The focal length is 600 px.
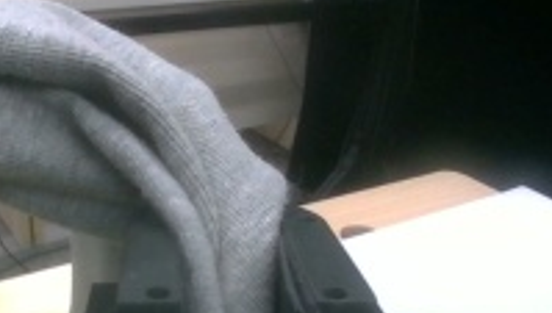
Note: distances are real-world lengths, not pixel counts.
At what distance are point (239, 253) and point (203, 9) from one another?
1490 mm

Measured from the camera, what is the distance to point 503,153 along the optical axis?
148.1cm

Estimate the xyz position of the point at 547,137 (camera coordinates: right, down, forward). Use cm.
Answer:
(54.9, -3.4, 137.4)

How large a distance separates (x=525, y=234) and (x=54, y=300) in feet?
1.66

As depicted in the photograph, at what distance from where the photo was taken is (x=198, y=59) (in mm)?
1785

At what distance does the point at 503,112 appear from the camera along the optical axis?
1.50 metres

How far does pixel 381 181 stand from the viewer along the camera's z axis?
1797 mm

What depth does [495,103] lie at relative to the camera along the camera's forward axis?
1.52m

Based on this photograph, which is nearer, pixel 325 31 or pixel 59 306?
pixel 59 306

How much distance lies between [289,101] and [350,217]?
139.2 centimetres

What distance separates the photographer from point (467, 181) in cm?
86.6

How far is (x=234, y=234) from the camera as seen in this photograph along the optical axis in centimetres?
9.4

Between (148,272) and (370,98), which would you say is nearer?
(148,272)

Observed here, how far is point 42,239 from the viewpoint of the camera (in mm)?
1649

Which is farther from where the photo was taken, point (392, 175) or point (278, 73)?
point (278, 73)

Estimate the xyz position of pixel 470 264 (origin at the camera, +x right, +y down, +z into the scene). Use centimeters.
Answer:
(18.8, 10.9, 63.3)

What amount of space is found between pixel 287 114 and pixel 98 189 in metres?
2.02

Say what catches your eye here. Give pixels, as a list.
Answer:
- grey cloth (131, 162)
